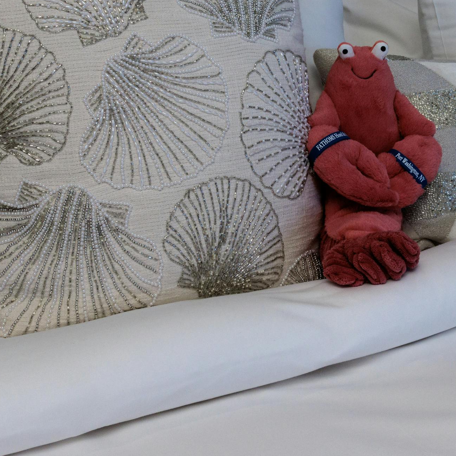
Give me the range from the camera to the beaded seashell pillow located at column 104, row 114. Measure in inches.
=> I'd say 35.0in.
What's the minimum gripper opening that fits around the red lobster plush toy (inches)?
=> 6.1in wide.
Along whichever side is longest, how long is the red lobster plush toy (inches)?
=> It's 11.5in long.
